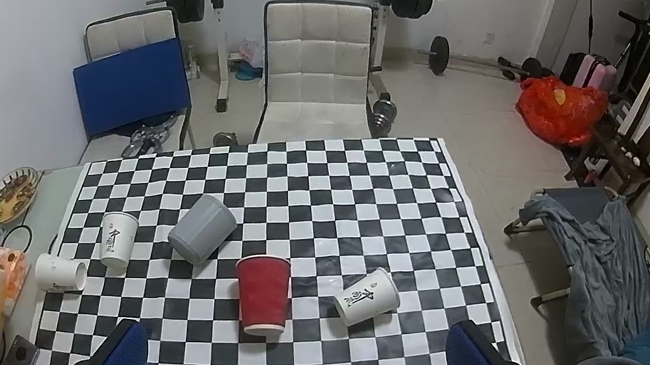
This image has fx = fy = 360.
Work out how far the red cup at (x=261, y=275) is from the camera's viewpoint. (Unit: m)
0.543 metres
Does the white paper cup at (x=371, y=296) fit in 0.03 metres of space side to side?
no
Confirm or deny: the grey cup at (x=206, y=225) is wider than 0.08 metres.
yes
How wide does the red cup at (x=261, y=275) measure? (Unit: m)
0.074 metres
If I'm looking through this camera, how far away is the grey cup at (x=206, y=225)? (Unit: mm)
605 millimetres
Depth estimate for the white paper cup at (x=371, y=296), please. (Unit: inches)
21.3 inches
